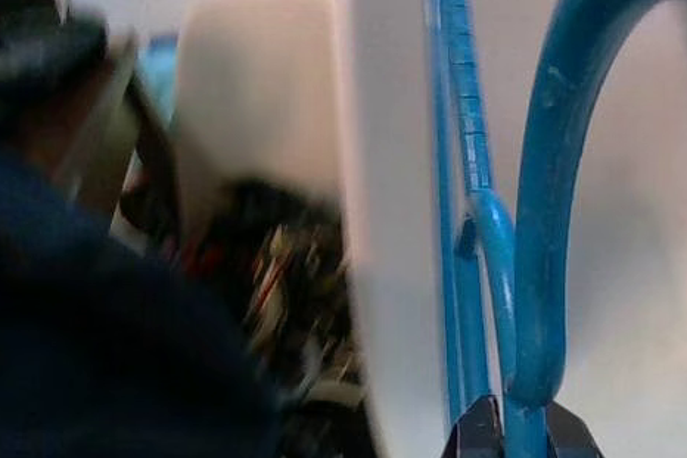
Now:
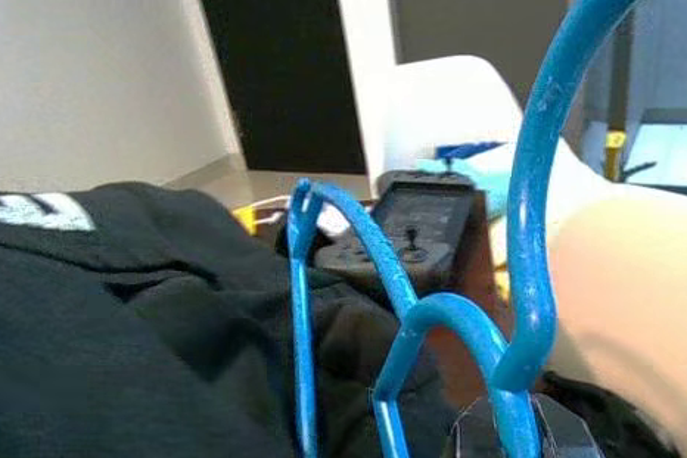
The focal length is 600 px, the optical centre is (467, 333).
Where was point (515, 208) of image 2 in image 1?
moved
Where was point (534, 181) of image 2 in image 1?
moved
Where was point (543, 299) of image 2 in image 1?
moved
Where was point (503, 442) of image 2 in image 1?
on the gripper
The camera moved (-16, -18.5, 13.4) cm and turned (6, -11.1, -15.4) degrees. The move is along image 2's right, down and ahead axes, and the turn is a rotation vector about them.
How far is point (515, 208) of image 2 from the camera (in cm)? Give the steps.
In image 1: it moved, so can't triangulate
Depth ≈ 8.6 cm
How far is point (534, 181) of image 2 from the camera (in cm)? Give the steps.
In image 1: it moved, so can't triangulate
Depth ≈ 8.3 cm
